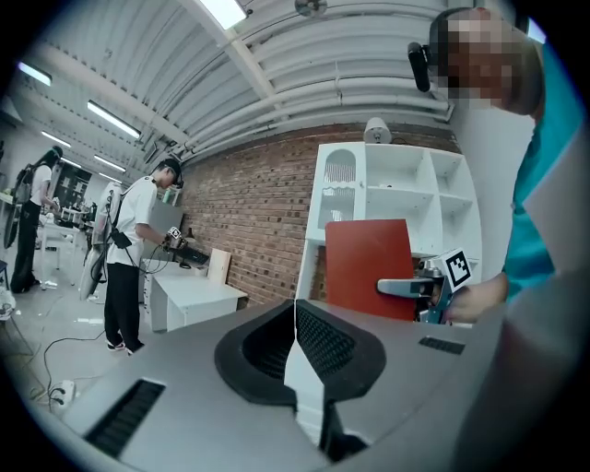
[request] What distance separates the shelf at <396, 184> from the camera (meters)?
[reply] Approximately 0.839 m.
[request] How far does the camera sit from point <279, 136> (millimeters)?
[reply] Approximately 1489 mm.
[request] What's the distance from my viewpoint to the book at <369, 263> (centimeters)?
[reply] Approximately 23.2 cm.
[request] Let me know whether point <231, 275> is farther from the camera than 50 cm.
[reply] Yes.
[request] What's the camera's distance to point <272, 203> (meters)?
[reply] Approximately 1.295 m.
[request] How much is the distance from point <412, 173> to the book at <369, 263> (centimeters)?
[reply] Approximately 106.2 cm.
